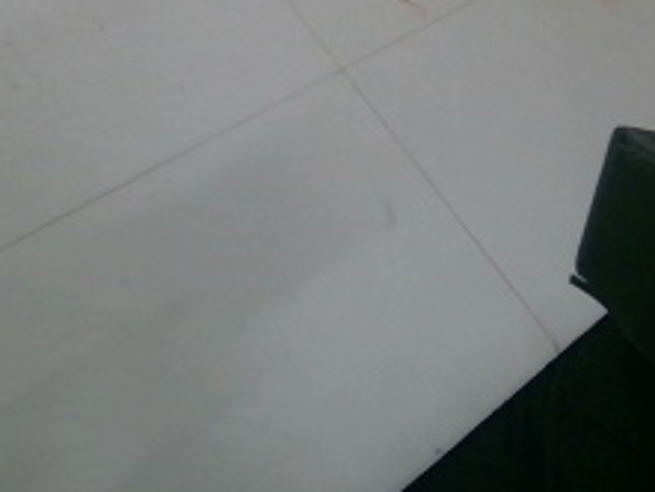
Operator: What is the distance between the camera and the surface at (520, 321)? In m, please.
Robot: Roughly 0.200 m from the viewpoint.
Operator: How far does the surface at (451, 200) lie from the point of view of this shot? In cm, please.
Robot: Roughly 20.6 cm from the viewpoint.
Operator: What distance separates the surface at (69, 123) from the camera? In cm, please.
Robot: Estimated at 17.1 cm.
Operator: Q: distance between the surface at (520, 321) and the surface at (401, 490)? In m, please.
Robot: I'd say 0.061 m.
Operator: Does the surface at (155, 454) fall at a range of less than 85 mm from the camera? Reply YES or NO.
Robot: NO.
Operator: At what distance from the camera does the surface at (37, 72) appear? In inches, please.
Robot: 6.8 in or so.
